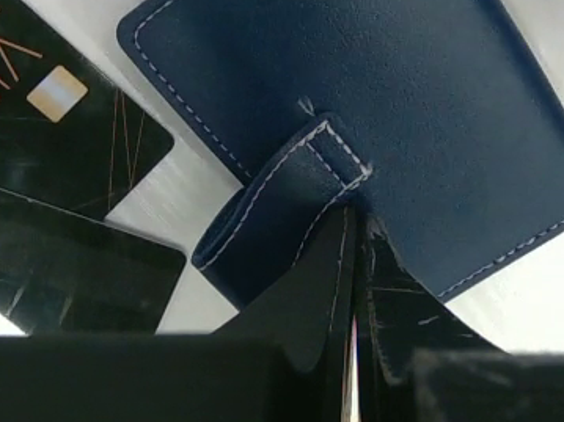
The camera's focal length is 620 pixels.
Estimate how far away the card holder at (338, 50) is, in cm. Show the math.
Actual size ≈ 7.1 cm
Edge pixels: (232, 168), (504, 8)
Size in the image = √((504 - 232)² + (168 - 8)²) = 316 px
Distance = focal length · actual size / size in the image = 620 · 7.1 / 316 = 13.9 cm
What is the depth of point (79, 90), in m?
0.139
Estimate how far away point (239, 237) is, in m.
0.129
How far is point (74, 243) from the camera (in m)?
0.146
